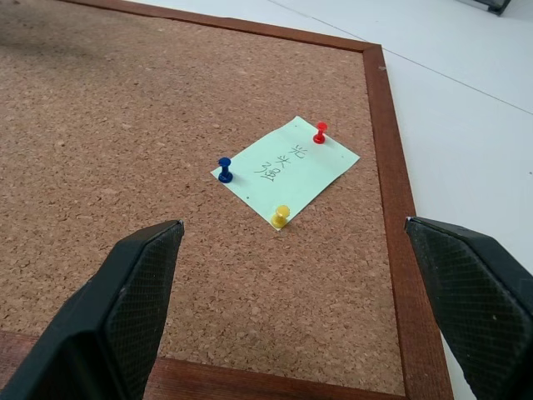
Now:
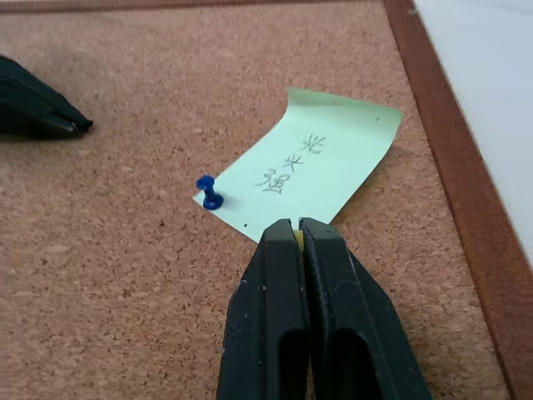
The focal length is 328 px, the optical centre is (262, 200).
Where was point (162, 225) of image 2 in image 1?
[188, 187]
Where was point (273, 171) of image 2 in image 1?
[269, 164]
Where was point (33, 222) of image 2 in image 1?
[89, 170]
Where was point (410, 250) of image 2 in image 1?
[352, 227]
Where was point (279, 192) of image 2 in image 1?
[272, 180]
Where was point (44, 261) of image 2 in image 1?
[99, 198]
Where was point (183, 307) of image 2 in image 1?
[201, 240]
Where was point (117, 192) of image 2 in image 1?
[153, 159]
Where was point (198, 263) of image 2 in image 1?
[212, 215]
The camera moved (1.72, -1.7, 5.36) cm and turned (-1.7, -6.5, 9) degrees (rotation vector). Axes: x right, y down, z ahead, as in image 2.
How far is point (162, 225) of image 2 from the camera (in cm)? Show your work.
Same point in image 1: (188, 187)
Lens distortion: small
Without the rotation = (188, 187) rotated by (1.7, 6.5, -9) degrees = (224, 186)
Disparity in x = 224 - 162 = 62 px
Pixels from centre = 224 - 262 = -38 px
Depth = (focal length * move right - pixels from centre * move ahead) / disparity = (328 * 1.72 - (-38) * 5.36) / 62 = (564.16 - (-203.68)) / 62 = 767.84 / 62 = 12.4 cm
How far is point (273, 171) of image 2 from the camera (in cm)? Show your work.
Same point in image 1: (269, 164)
Lens distortion: small
Without the rotation = (269, 164) rotated by (1.7, 6.5, -9) degrees = (300, 150)
Disparity in x = 300 - 273 = 27 px
Pixels from centre = 300 - 262 = 38 px
Depth = (focal length * move right - pixels from centre * move ahead) / disparity = (328 * 1.72 - 38 * 5.36) / 27 = (564.16 - 203.68) / 27 = 360.48 / 27 = 13.4 cm
